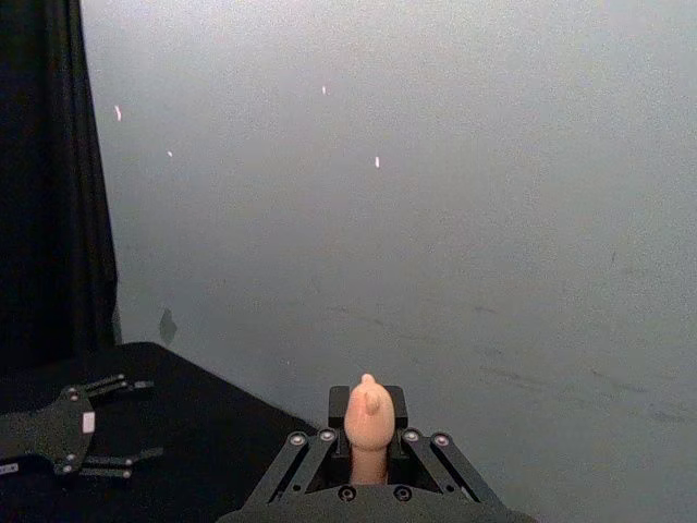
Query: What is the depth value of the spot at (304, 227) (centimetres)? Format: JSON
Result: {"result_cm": 55.6}
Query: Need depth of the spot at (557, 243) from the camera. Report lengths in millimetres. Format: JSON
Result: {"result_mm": 369}
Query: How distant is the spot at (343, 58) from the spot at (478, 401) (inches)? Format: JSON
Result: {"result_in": 15.7}
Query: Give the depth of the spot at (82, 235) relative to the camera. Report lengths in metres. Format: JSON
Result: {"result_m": 0.882}
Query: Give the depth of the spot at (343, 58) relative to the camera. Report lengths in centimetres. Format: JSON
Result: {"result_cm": 48.0}
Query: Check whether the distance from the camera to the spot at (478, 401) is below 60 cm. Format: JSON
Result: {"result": true}
